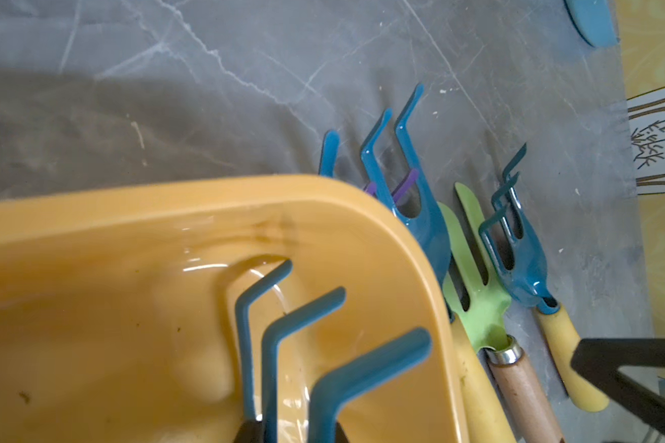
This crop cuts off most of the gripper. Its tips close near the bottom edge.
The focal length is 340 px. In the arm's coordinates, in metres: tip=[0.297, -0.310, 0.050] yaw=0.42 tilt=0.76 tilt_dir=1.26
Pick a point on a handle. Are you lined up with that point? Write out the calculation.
Handle: at (562, 335)
Going straight down, the gripper lands at: (227, 394)
Gap right in the picture: about 0.271 m
Gap up in the picture: about -0.004 m
Picture right, in the arm's axes = (cos(yaw), sin(yaw)) = (cos(0.42), sin(0.42)) = (0.913, 0.408)
Picture up, in the arm's axes = (-sin(yaw), cos(yaw)) = (-0.408, 0.913)
Move = gap right * picture right + gap up * picture up = 0.271 * (0.913, 0.408) + (-0.004) * (-0.408, 0.913) = (0.249, 0.107) m
New position = tip + move = (0.297, -0.310) + (0.249, 0.107) = (0.546, -0.203) m
Length of the move = sqrt(0.249^2 + 0.107^2) = 0.271 m
Lined up (within 0.02 m)? 0.271 >= 0.02, so no
